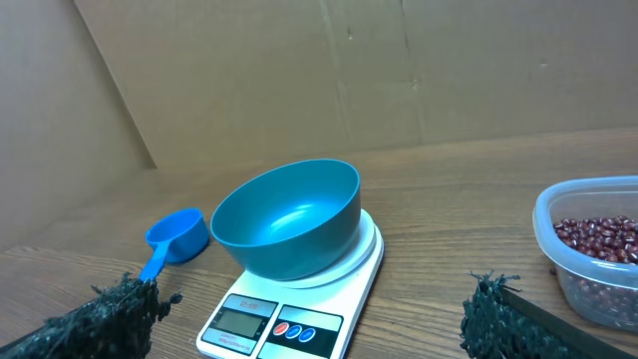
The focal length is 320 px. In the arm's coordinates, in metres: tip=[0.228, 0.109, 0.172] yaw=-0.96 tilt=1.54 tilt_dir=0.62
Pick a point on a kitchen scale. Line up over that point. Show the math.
Kitchen scale: pixel (286, 319)
Going straight down, the gripper lands: below the image
Offset right in the image ~ -0.080 m
Offset up in the image ~ 0.146 m
Image right, in the arm's axes = (cos(yaw), sin(yaw)) = (cos(-0.96), sin(-0.96)) = (0.574, -0.819)
Image up, in the arm's axes = (-sin(yaw), cos(yaw)) = (0.819, 0.574)
Move = offset right * image right + offset up * image up = -0.080 * (0.574, -0.819) + 0.146 * (0.819, 0.574) = (0.074, 0.149) m
New position = tip + move = (0.228, 0.109) + (0.074, 0.149) = (0.302, 0.258) m
Distance to move = sqrt(0.074**2 + 0.149**2) = 0.166 m
Lined up before moving (within 0.02 m)? 0.166 >= 0.02, so no
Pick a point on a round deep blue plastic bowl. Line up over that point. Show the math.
Round deep blue plastic bowl: pixel (284, 220)
Going straight down, the gripper lands: below the image
Offset right in the image ~ -0.087 m
Offset up in the image ~ 0.282 m
Image right, in the arm's axes = (cos(yaw), sin(yaw)) = (cos(-0.96), sin(-0.96)) = (0.574, -0.819)
Image up, in the arm's axes = (-sin(yaw), cos(yaw)) = (0.819, 0.574)
Move = offset right * image right + offset up * image up = -0.087 * (0.574, -0.819) + 0.282 * (0.819, 0.574) = (0.181, 0.233) m
New position = tip + move = (0.228, 0.109) + (0.181, 0.233) = (0.409, 0.342) m
Distance to move = sqrt(0.181**2 + 0.233**2) = 0.295 m
Lined up before moving (within 0.02 m)? 0.295 >= 0.02, so no
